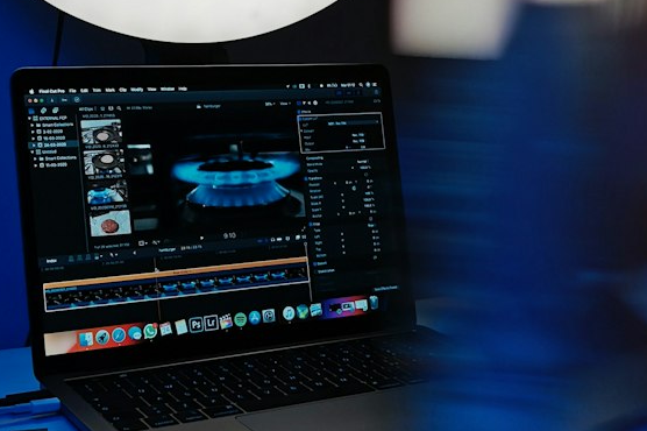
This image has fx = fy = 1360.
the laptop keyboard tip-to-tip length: 24 cm.
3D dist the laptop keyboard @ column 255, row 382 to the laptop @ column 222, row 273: 15 cm.
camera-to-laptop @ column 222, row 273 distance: 107 cm.
